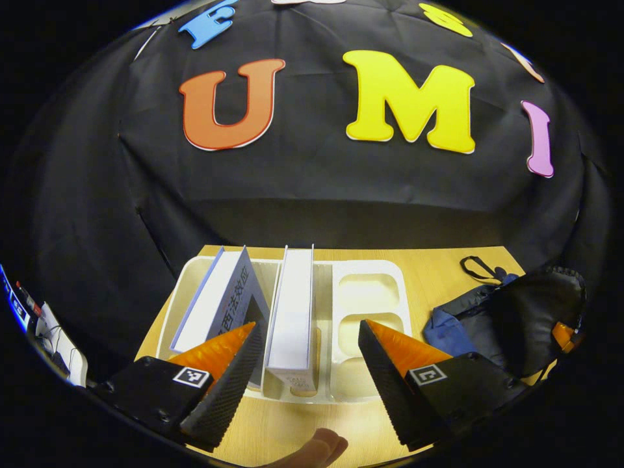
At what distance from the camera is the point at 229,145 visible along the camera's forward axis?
0.453 m

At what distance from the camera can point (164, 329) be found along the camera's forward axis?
217mm

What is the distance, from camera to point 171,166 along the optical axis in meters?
0.470

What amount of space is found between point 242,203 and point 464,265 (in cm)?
70.5

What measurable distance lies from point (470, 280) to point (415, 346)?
1.845ft

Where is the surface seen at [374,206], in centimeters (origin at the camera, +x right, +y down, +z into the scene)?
(16.6, -8.3, 52.2)

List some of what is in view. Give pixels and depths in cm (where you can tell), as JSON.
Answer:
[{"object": "upright white book", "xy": [293, 305], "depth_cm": 16.9}, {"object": "white bookshelf", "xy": [364, 292], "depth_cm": 27.6}, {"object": "dark blue schoolbag", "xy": [504, 318]}]

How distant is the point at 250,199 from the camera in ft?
1.756

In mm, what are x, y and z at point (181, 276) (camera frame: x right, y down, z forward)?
(-223, 81, 292)

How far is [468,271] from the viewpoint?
48.6cm

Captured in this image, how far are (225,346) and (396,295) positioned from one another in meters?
0.233

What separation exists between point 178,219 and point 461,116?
93.8 cm

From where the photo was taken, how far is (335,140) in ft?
1.481

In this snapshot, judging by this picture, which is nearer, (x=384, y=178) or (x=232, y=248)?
(x=384, y=178)

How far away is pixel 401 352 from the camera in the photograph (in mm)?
84

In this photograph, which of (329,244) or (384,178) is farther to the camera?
(329,244)

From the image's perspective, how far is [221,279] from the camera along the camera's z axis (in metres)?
0.203

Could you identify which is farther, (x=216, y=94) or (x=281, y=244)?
(x=281, y=244)
